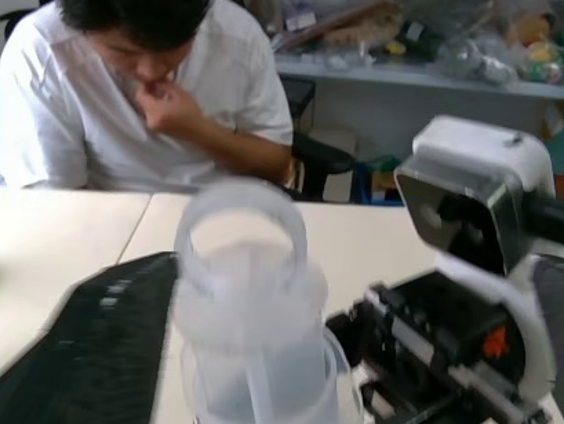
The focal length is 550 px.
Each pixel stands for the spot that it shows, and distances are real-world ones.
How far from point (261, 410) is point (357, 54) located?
1458 millimetres

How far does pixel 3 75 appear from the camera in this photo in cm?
85.2

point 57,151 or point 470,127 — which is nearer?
point 470,127

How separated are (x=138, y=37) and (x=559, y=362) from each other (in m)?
0.76

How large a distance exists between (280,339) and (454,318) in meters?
0.07

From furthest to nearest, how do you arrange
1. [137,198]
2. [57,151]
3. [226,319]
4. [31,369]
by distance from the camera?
[57,151], [137,198], [226,319], [31,369]

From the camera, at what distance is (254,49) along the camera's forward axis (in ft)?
3.13

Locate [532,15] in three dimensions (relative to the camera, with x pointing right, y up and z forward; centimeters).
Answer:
(67.7, 53.0, 144.7)

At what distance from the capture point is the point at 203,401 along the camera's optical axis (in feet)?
0.46

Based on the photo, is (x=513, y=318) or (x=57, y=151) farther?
(x=57, y=151)

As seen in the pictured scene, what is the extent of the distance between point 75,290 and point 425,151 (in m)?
0.13

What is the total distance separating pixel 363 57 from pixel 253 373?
1453mm

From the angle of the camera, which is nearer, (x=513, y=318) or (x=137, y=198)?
(x=513, y=318)

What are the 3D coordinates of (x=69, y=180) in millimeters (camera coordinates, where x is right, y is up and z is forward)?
(-355, 53, 922)

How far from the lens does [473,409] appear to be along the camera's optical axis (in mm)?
161

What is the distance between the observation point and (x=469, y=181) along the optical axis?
16.6 cm

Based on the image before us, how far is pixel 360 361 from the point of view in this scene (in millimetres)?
209

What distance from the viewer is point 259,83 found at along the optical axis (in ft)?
3.15

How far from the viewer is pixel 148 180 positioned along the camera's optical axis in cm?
96.2

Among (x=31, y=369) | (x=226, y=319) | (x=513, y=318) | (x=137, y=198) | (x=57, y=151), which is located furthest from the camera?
(x=57, y=151)

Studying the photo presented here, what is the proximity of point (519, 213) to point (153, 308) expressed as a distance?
125 millimetres

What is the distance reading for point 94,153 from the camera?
93.6cm

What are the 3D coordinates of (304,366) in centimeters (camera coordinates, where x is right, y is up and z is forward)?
(0.6, -3.9, 13.5)
